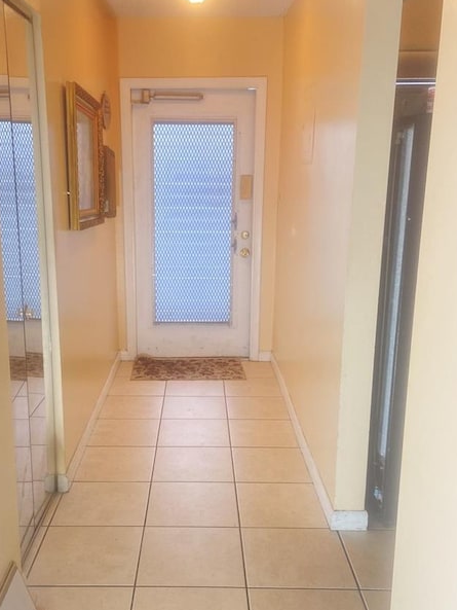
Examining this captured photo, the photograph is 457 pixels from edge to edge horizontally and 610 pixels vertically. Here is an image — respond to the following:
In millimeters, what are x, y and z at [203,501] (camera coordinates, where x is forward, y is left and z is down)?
(2605, 108, 861)

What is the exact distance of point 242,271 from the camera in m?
4.57

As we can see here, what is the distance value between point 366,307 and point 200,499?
1107 millimetres

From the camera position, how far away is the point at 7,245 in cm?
202

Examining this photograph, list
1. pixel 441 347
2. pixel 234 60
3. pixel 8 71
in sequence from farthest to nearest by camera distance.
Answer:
pixel 234 60 → pixel 8 71 → pixel 441 347

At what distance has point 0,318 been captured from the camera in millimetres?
1761

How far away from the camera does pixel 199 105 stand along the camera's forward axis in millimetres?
4342

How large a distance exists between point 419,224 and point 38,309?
1.50 meters

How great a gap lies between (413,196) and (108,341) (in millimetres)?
2425

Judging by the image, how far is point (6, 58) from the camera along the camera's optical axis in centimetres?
200

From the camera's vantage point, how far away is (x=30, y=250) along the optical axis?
229 cm

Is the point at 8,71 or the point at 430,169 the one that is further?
the point at 8,71

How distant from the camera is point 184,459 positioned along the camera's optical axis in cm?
301

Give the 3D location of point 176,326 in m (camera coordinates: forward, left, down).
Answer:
(4.65, 0.41, 0.17)

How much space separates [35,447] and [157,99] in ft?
9.22

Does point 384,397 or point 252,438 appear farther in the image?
point 252,438

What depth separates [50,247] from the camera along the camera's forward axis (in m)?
2.45

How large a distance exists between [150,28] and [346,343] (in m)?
2.91

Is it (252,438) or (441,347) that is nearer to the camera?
(441,347)

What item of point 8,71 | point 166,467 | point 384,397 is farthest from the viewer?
point 166,467

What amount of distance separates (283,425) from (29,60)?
227 cm

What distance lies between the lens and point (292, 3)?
380 centimetres

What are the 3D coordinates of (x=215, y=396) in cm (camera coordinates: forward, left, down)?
(392, 9, 60)
